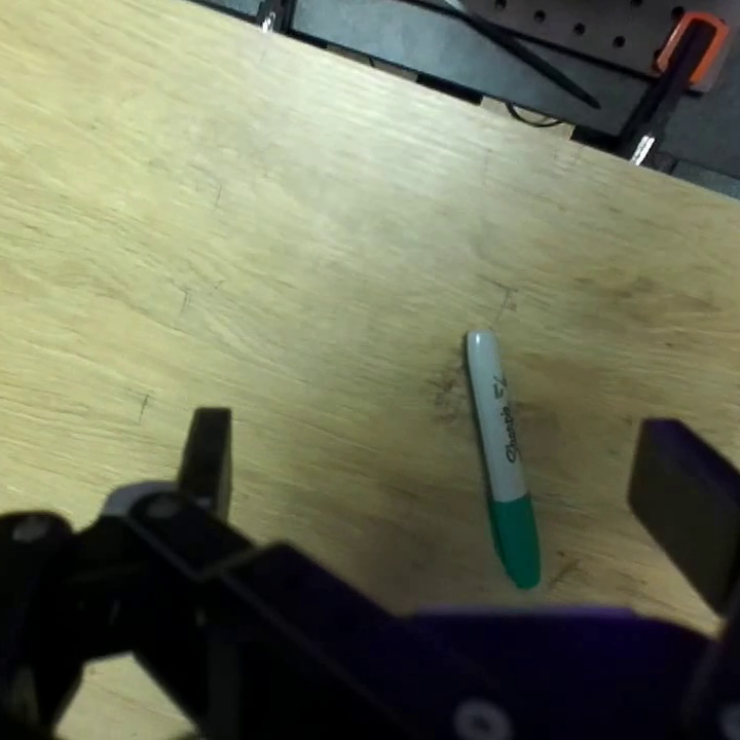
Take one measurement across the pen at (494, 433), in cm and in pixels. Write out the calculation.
Real size ≈ 13.6 cm
Endpoints: (474, 331), (525, 588)
Size in the image = √((525 - 474)² + (588 - 331)²) = 262 px
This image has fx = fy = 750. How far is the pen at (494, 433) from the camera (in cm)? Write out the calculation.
Depth = focal length × real size / size in the image = 750 × 13.6 / 262 = 38.9 cm
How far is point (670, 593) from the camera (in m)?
0.393
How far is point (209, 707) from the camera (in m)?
0.103
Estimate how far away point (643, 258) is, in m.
0.353
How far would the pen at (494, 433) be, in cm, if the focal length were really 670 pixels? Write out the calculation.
Depth = focal length × real size / size in the image = 670 × 13.6 / 262 = 34.8 cm
